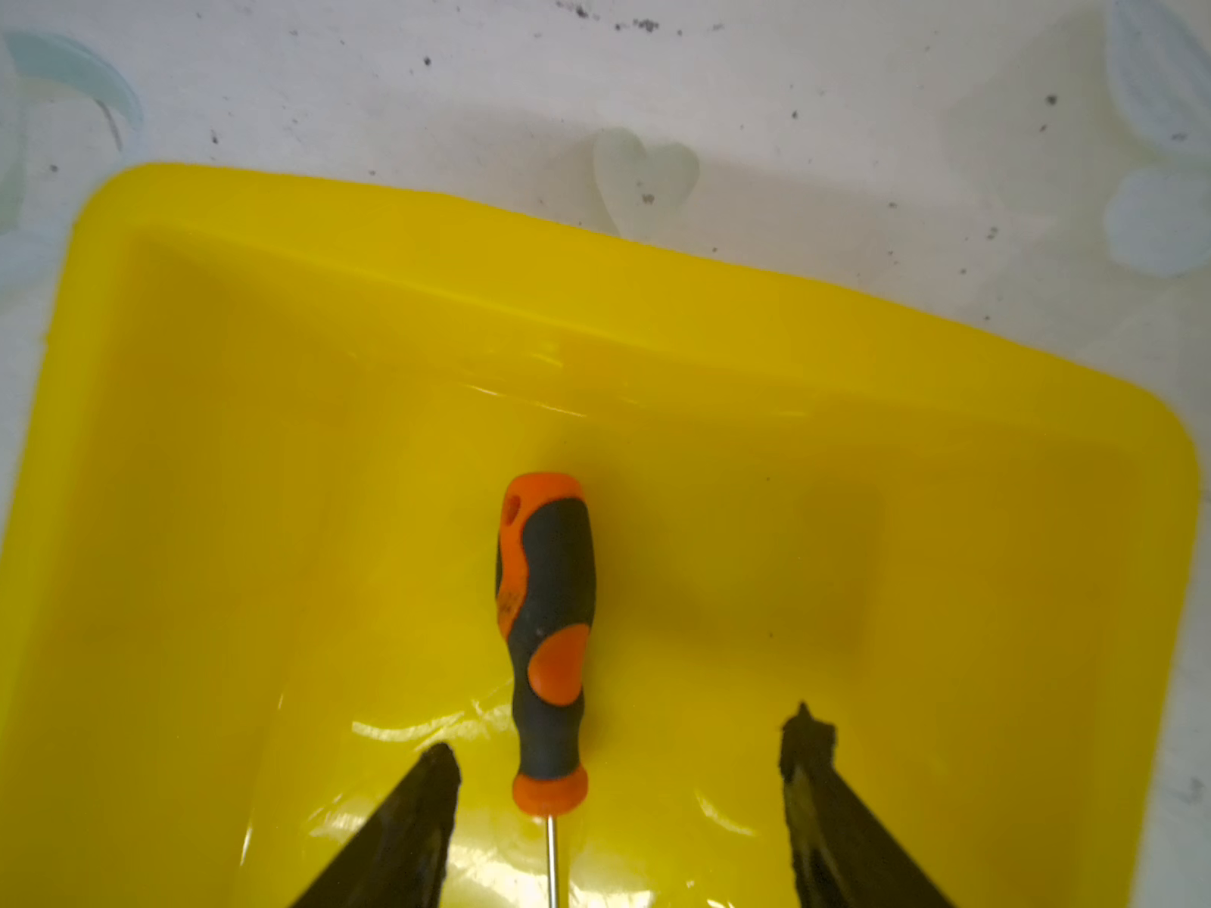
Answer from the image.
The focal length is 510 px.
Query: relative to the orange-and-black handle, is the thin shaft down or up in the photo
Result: Down.
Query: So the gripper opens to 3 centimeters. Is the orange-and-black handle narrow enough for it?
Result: Yes.
